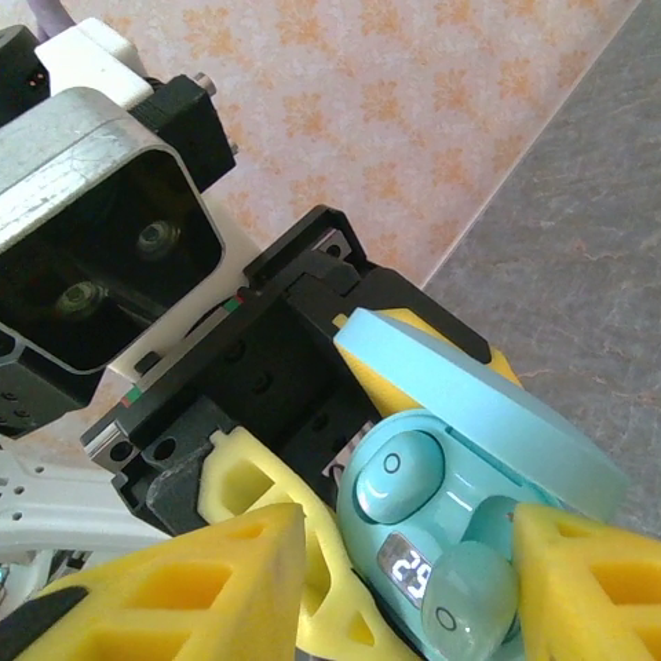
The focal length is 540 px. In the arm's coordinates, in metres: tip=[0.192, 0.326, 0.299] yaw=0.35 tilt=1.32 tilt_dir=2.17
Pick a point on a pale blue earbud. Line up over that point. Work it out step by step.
Pale blue earbud: pixel (401, 475)
Where the gripper would land: (435, 539)
Offset right in the picture ≈ -0.003 m
Offset up in the picture ≈ 0.012 m
Picture right, in the arm's axes = (cos(yaw), sin(yaw)) = (cos(0.35), sin(0.35)) = (0.939, 0.343)
Picture up, in the arm's axes = (-sin(yaw), cos(yaw)) = (-0.343, 0.939)
Move = offset right · picture right + offset up · picture up = -0.003 · (0.939, 0.343) + 0.012 · (-0.343, 0.939) = (-0.007, 0.010) m
Target = tip + move = (0.192, 0.326) + (-0.007, 0.010) = (0.185, 0.336) m
Distance to move = √((-0.007)² + 0.010²) = 0.012 m
Already lined up (within 0.02 m)? 0.012 < 0.02, so yes
